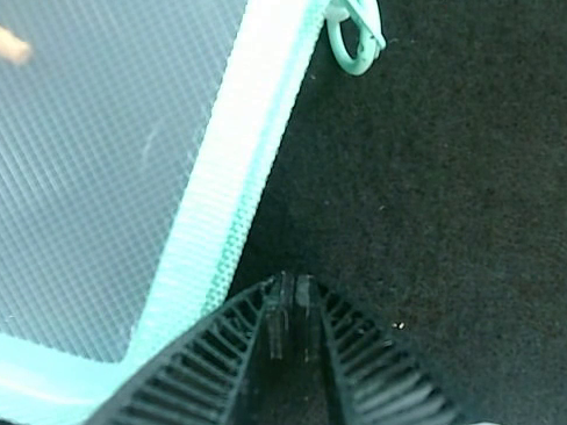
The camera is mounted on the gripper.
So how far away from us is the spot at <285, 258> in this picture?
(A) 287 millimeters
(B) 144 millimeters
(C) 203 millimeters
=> B
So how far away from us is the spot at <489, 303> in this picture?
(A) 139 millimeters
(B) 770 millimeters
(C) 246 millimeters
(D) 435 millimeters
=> A
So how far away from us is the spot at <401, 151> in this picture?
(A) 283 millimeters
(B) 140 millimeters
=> B
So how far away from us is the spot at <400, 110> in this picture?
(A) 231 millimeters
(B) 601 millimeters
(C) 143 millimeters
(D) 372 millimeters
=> C
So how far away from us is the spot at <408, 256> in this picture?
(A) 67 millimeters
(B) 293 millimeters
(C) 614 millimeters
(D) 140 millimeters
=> D
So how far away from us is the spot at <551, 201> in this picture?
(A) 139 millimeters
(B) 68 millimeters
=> A
